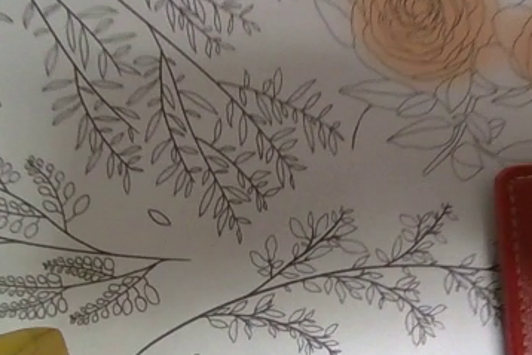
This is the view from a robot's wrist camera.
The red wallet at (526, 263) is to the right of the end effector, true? Yes.
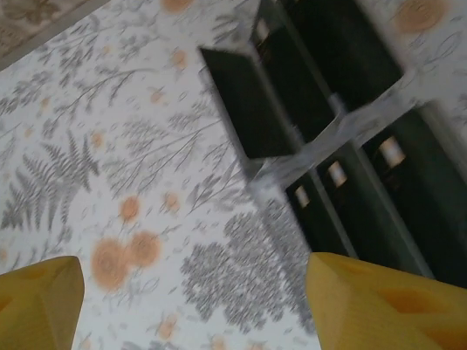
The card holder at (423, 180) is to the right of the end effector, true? Yes.
